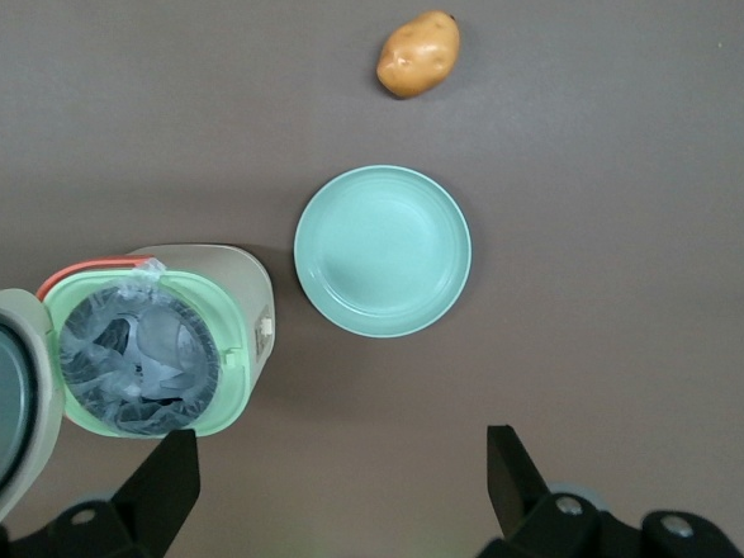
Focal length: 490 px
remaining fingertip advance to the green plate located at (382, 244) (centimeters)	41.9
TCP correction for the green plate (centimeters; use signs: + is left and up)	[-1.2, 1.2]
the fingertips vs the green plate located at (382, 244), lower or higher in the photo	lower
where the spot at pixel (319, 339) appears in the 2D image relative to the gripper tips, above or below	above
